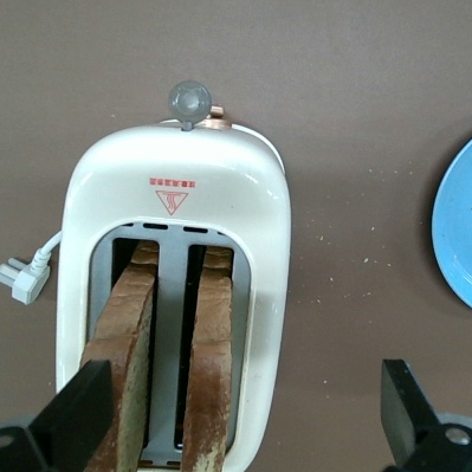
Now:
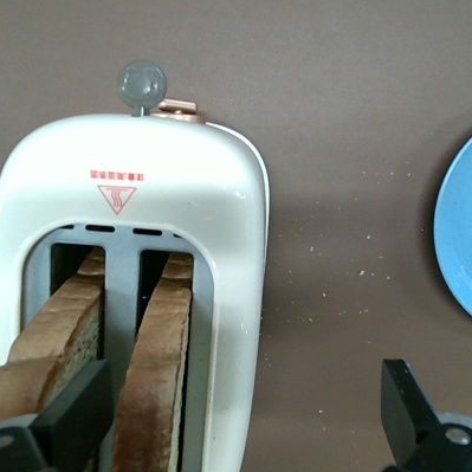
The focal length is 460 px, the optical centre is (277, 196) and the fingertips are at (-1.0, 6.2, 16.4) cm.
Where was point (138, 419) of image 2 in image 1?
[206, 382]
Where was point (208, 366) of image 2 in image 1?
[244, 342]
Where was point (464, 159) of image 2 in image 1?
[461, 161]
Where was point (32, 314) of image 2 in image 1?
[99, 297]
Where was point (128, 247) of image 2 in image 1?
[179, 242]
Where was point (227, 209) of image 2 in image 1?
[264, 212]
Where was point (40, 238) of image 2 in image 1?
[105, 234]
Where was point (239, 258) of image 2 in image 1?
[272, 253]
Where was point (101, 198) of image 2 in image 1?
[158, 201]
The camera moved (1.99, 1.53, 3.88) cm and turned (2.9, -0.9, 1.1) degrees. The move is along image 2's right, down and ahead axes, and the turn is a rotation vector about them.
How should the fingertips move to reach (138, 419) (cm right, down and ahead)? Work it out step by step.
Same point in image 1: (206, 382)
Lens distortion: small
Corrected for the turn = (206, 382) rotated by (-2.9, 0.9, -1.1) degrees = (216, 411)
Parallax in x = 216 − 138 = 78 px
Pixels from centre = 216 − 277 = -61 px
Depth = (focal length × move right − pixels from centre × move ahead) / parallax = (460 × 1.99 − (-61) × 3.88) / 78 = (915.4 − (-236.68)) / 78 = 1152.08 / 78 = 14.8 cm
Right of the camera = (x − centre x) × depth / focal length = (138 − 277) × 14.8 / 460 = -4.5 cm
Down from the camera = (y − centre y) × depth / focal length = (419 − 196) × 14.8 / 460 = 7.2 cm
Offset = (right, down, depth) − fingertips = (-4.5, 7.2, 14.8) − (-1.0, 6.2, 16.4) = (-3.5, 1.0, -1.6) cm
Between the fingers? maybe
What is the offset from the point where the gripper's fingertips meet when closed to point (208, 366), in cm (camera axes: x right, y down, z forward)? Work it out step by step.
Same point in image 1: (244, 342)
Lens distortion: small
Corrected for the turn = (244, 342) rotated by (-2.9, 0.9, -1.1) degrees = (254, 368)
Parallax in x = 254 − 208 = 46 px
Pixels from centre = 254 − 277 = -23 px
Depth = (focal length × move right − pixels from centre × move ahead) / parallax = (460 × 1.99 − (-23) × 3.88) / 46 = (915.4 − (-89.24)) / 46 = 1004.64 / 46 = 21.8 cm
Right of the camera = (x − centre x) × depth / focal length = (208 − 277) × 21.8 / 460 = -3.3 cm
Down from the camera = (y − centre y) × depth / focal length = (366 − 196) × 21.8 / 460 = 8.1 cm
Offset = (right, down, depth) − fingertips = (-3.3, 8.1, 21.8) − (-1.0, 6.2, 16.4) = (-2.3, 1.9, 5.4) cm
Between the fingers? no
